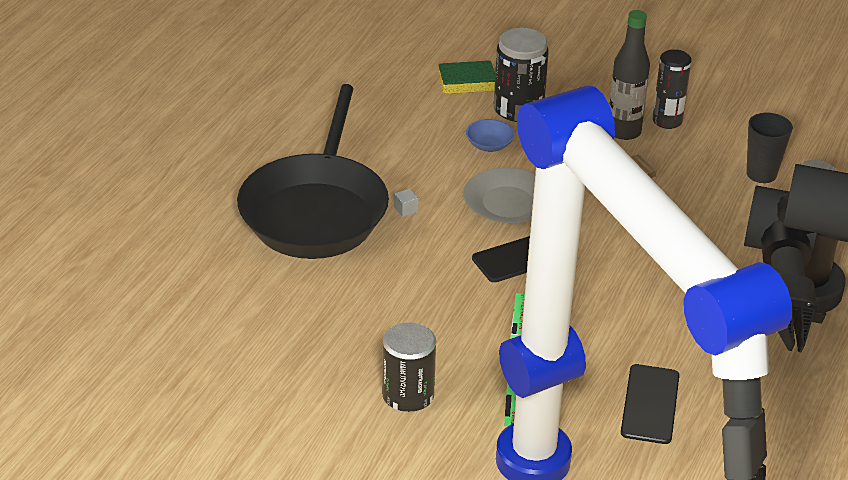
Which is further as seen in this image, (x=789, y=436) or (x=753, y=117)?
(x=753, y=117)

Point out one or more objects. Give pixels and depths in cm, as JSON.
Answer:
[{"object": "jar", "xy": [519, 71], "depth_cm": 285.3}, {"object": "sponge", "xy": [466, 77], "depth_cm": 298.3}]

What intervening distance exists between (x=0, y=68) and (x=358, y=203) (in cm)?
75.4

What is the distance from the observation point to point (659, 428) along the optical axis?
2.346 m

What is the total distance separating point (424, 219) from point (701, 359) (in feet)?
1.690

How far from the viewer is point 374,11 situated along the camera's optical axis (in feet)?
10.490

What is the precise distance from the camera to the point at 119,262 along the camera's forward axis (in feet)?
8.564

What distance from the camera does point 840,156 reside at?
2868 millimetres

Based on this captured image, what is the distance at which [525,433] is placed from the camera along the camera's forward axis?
2232mm

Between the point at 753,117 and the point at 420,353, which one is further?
the point at 753,117

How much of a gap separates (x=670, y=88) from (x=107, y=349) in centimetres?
105.3

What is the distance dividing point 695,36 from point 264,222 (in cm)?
95.9

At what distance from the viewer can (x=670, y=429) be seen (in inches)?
92.31

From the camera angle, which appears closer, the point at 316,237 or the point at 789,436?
the point at 789,436

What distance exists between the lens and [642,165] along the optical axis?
9.229 ft

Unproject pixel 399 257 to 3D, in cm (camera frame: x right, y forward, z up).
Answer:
(-3.8, 263.4, -2.7)

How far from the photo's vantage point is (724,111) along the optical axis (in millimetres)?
2964

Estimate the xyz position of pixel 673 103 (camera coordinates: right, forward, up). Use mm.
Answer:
(426, 2881, 233)
